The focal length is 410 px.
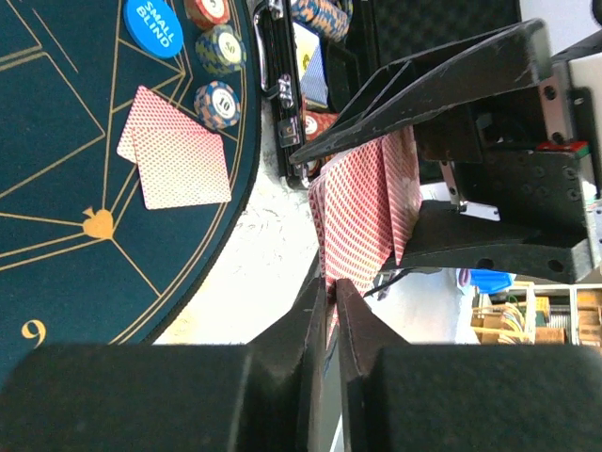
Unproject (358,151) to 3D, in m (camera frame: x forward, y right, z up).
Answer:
(0.171, 0.025, 0.032)

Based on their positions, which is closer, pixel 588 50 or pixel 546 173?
pixel 546 173

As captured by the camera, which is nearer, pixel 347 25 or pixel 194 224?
pixel 194 224

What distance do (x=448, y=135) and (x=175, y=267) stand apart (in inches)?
9.23

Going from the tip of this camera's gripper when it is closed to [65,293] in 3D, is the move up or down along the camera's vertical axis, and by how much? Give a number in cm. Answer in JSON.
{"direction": "down", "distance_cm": 2.3}

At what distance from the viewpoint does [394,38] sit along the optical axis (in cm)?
59.7

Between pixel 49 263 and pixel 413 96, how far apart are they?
24.0 centimetres

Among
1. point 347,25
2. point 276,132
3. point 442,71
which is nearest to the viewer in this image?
point 442,71

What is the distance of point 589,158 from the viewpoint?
160mm

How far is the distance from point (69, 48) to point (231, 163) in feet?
0.507

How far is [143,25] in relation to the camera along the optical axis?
0.333 metres

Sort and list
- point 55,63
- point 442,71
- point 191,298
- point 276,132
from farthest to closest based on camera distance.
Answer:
point 276,132
point 191,298
point 55,63
point 442,71

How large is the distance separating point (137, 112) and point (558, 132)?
29.1 cm

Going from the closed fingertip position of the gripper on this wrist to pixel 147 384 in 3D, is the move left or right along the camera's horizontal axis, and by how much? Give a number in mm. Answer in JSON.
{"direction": "left", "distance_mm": 24}

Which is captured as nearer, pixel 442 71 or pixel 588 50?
pixel 442 71

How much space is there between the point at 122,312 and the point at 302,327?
0.802 feet

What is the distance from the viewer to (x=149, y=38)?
0.336 metres

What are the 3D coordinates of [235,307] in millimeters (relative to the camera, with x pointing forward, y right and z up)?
(391, -61, -77)

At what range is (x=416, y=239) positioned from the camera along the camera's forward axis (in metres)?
0.218

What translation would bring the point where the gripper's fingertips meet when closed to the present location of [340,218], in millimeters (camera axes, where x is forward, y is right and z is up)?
(10, 4, 23)

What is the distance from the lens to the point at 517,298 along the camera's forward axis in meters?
3.600

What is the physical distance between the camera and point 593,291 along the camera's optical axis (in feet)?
12.084

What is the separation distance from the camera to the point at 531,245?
0.580 feet

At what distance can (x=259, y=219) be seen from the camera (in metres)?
0.430

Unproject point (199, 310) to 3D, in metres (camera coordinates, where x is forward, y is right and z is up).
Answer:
(0.358, -0.086, -0.073)

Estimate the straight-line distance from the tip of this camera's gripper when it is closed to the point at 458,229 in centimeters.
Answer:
9.8

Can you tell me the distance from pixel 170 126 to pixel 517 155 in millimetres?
274
